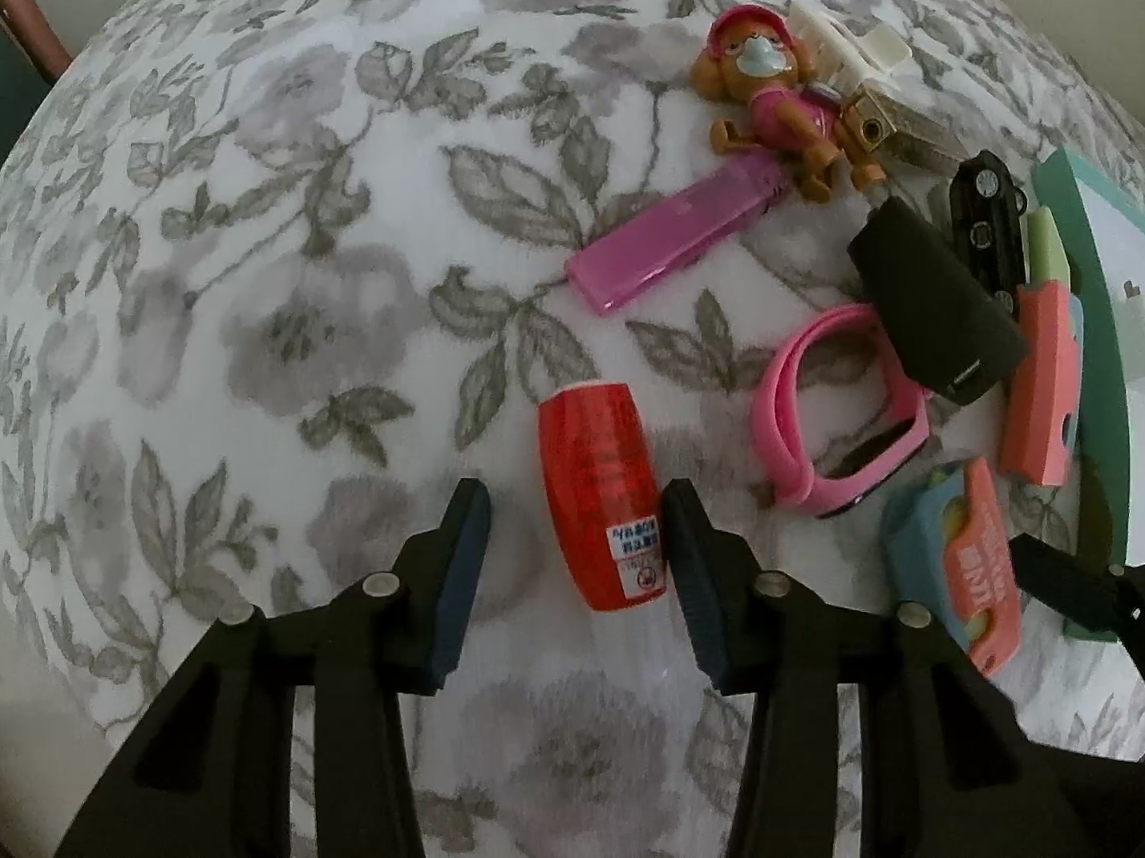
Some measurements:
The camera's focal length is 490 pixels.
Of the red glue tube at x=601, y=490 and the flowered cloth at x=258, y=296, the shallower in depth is the red glue tube.
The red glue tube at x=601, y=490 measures 2.4 centimetres across.
